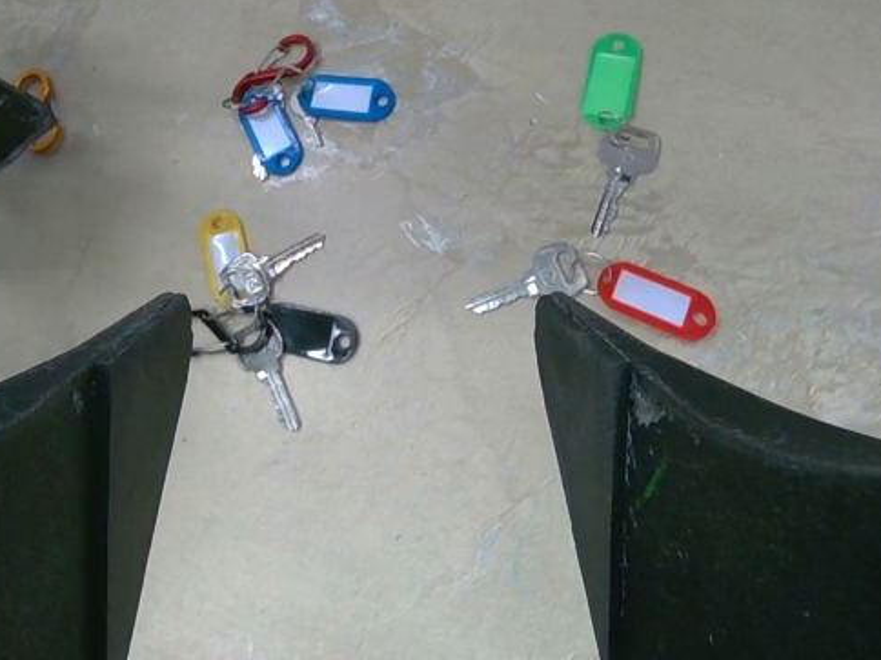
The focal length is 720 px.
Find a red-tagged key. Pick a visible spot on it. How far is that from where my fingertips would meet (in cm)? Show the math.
Where the fingertips would meet: pixel (361, 309), depth ≈ 15.0 cm
Red-tagged key: pixel (658, 300), depth ≈ 29.5 cm
Forward = object depth - fingertip depth = 29.5 - 15.0 = 14.5 cm
Right of the fingertips ≈ 12.2 cm
Down from the fingertips ≈ 1.2 cm
Total distance = √(forward² + right² + down²) = √(14.5² + 12.2² + 1.2²) = 19.0 cm
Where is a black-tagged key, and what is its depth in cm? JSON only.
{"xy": [313, 335], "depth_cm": 32.9}
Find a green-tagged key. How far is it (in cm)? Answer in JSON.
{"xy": [612, 82], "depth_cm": 32.5}
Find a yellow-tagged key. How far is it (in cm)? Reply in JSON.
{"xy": [219, 242], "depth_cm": 35.1}
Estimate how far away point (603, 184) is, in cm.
31.8
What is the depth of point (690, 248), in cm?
30.2
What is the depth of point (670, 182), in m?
0.311
